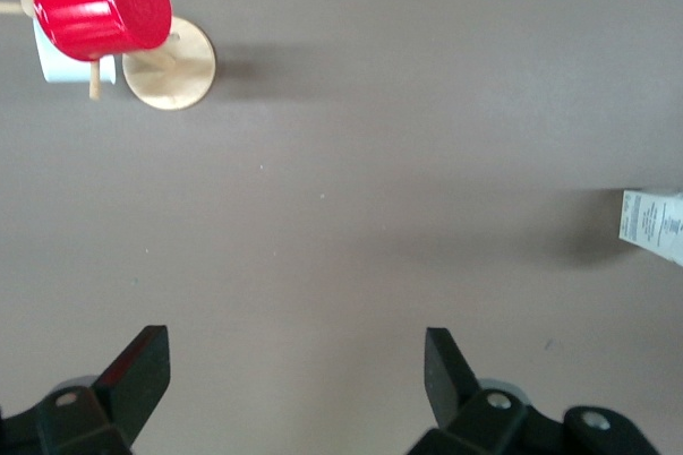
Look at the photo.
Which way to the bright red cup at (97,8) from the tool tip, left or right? Pretty sure it's left.
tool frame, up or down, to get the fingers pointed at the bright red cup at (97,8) You'd move up.
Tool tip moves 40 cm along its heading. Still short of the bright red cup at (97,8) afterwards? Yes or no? no
